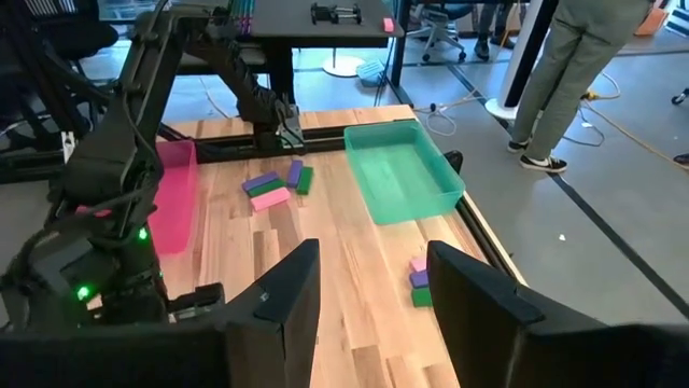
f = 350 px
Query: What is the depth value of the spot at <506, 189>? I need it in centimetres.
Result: ~205.0 centimetres
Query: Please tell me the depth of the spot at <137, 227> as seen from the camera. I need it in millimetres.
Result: ~351 millimetres
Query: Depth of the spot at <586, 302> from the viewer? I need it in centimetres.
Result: ~152.4 centimetres
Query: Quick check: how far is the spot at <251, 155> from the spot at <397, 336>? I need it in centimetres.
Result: ~51.1 centimetres
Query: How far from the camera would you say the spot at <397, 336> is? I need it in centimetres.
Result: ~51.6 centimetres
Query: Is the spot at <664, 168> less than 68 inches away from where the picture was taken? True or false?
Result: False
